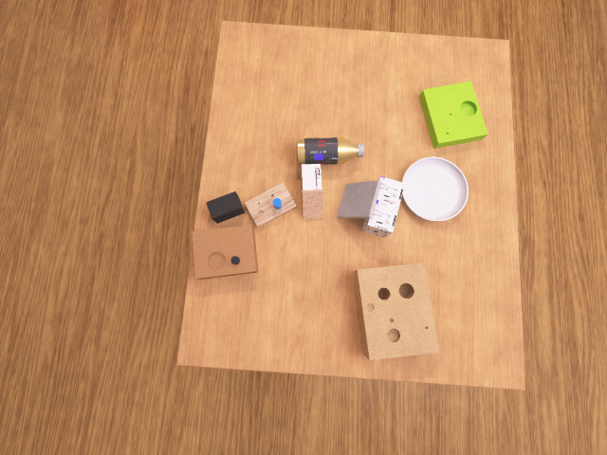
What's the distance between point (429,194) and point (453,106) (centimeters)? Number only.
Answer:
22.0
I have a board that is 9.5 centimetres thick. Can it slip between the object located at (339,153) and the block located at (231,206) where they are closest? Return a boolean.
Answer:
True
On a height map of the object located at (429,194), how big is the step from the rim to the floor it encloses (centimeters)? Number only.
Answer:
1.5
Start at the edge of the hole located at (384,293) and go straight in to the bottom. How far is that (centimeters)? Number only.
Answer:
3.4
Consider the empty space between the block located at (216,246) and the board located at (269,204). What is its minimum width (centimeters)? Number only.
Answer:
0.8
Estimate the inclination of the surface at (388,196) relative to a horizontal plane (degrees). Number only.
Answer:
0
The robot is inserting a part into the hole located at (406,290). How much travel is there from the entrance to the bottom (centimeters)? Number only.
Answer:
3.1
